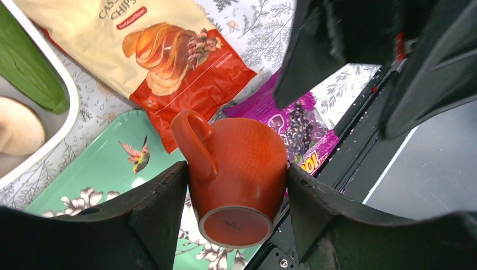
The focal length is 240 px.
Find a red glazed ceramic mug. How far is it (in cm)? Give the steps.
Location: (232, 149)
Edges: (222, 119), (257, 243)
Size in pixels = sqrt((257 - 222)^2 + (243 - 119)^2) = 129 px
Physical size: about 7.0 cm
Distance = focal length * physical size / size in pixels = 240 * 7.0 / 129 = 13.0 cm
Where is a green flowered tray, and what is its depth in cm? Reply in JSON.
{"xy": [100, 175], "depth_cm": 34.7}
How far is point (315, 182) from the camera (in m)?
0.108
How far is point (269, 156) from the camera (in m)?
0.128
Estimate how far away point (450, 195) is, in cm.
57.1
